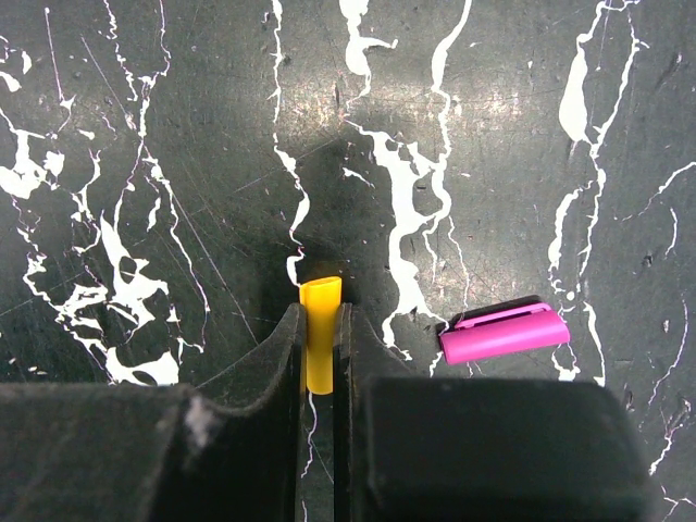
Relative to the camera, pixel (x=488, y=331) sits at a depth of 14.4cm.
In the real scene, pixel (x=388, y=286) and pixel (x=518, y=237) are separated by 4.7cm, point to point.
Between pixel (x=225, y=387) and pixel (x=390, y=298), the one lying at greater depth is pixel (x=390, y=298).
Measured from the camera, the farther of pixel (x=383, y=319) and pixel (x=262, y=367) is pixel (x=383, y=319).
